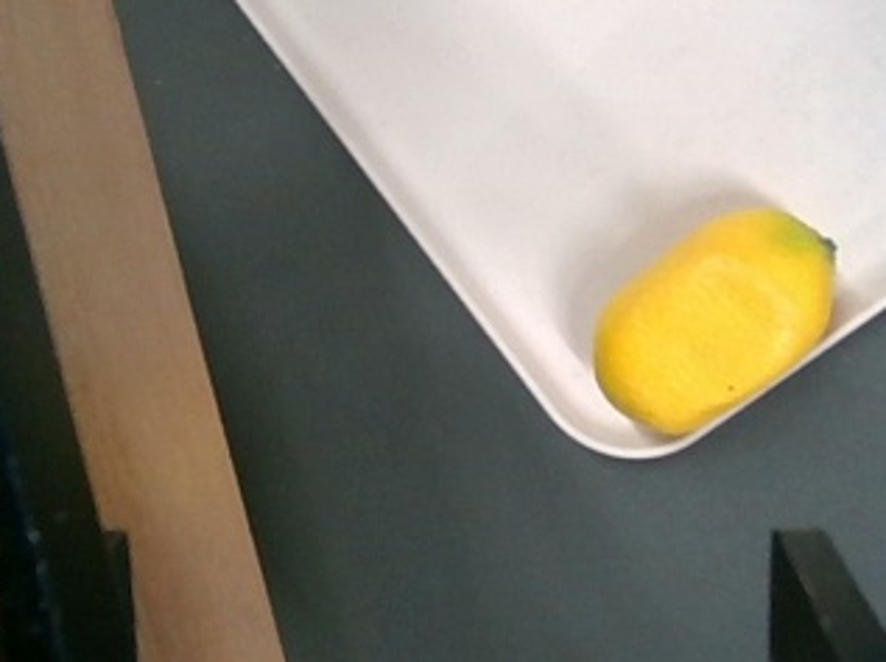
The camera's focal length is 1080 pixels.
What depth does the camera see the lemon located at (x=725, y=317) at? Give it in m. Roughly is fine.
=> I'd estimate 0.32 m.
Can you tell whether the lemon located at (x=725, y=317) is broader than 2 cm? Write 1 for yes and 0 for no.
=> 1
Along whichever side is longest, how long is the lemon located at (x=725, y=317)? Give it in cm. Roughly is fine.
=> My estimate is 8 cm.
